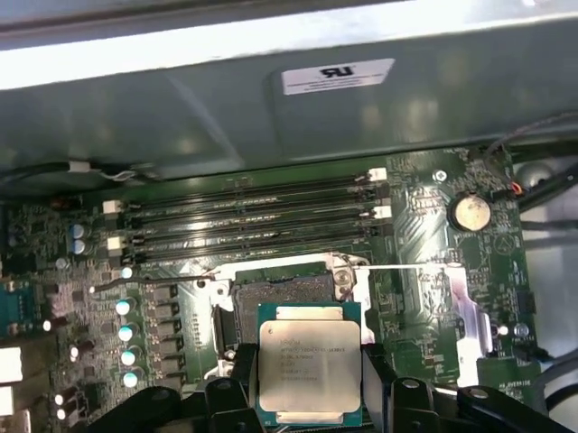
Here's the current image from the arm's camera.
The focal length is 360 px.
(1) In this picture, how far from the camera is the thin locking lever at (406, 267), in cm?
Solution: about 20.8 cm
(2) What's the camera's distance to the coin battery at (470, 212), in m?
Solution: about 0.203 m
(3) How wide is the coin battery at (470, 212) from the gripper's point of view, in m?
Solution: about 0.023 m
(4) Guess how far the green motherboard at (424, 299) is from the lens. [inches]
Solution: about 8.2 in
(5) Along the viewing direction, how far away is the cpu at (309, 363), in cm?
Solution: about 15.0 cm
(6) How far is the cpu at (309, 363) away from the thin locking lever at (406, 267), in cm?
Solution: about 9.0 cm
